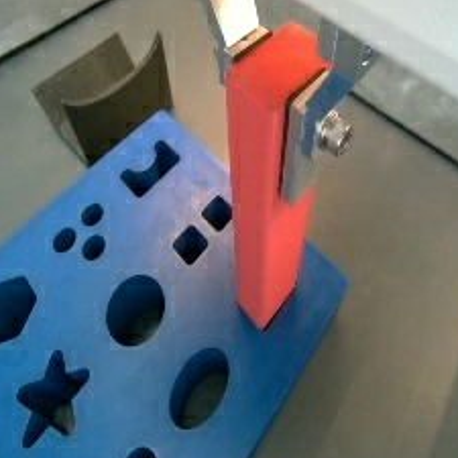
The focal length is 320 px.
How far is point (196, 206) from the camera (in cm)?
27.9
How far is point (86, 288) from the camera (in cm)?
24.3
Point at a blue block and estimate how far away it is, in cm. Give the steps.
Location: (117, 300)
Endpoints: (15, 234), (252, 451)
Size in pixels = sqrt((252 - 15)^2 + (451 - 234)^2) = 321 px
True size ≈ 23.1 cm
Depth = focal length * true size / size in pixels = 320 * 23.1 / 321 = 23.0 cm
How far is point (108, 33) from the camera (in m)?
0.480
